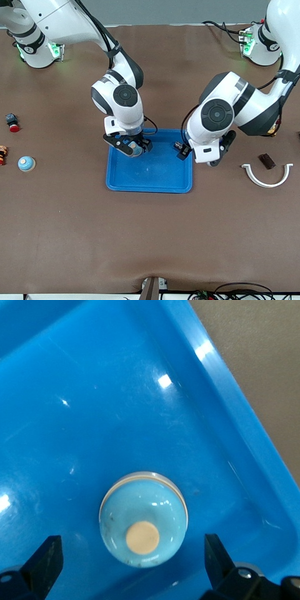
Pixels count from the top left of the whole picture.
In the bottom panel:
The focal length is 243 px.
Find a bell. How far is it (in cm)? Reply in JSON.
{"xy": [143, 519], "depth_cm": 14.8}
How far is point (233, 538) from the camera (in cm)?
18.5
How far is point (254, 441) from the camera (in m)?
0.149
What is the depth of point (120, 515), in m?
0.151
